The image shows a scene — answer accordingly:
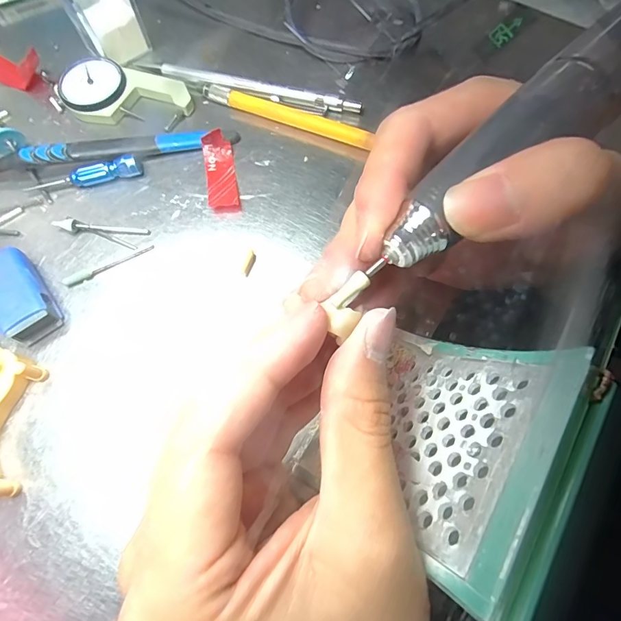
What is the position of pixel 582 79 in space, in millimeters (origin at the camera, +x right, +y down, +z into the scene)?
(76, -64, 113)

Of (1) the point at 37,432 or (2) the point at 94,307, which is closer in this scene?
(1) the point at 37,432

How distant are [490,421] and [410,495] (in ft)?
0.115

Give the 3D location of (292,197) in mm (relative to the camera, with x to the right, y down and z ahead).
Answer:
(-10, -60, 216)

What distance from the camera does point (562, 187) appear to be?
97 mm

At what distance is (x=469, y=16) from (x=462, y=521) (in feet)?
0.937

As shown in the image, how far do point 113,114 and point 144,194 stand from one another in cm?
5.8

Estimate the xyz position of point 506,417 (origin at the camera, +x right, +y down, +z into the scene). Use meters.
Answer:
(0.060, 0.032, 0.123)

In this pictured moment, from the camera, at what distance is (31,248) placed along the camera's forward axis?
0.688 ft

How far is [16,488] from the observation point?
0.555 ft

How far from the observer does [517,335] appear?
152 mm

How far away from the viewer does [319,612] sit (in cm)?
9.4

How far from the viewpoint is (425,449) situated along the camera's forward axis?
138 mm

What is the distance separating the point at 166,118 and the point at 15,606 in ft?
0.788

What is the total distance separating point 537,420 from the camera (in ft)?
0.374

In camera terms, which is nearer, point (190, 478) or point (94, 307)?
point (190, 478)

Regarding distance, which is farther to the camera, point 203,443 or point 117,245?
point 117,245

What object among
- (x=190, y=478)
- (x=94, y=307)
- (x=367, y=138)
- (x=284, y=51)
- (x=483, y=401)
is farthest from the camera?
(x=284, y=51)

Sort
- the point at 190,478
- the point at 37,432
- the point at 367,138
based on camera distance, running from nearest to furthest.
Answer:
the point at 190,478 < the point at 37,432 < the point at 367,138

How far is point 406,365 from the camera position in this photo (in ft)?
0.566

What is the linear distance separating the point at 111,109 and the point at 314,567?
0.253 metres

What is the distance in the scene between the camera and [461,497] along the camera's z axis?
0.384 ft

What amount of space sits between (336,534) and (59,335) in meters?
0.163
